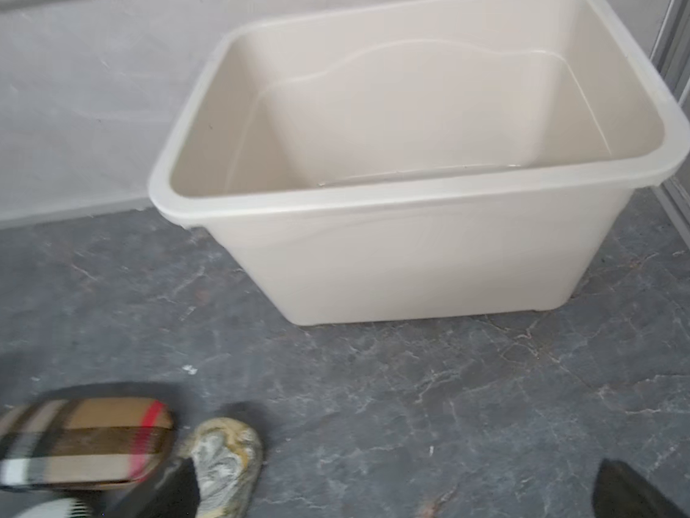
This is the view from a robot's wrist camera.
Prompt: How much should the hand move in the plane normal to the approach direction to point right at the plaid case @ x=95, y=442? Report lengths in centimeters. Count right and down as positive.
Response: [-22.2, 16.4]

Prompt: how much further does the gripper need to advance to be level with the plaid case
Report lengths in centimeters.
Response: 14.1

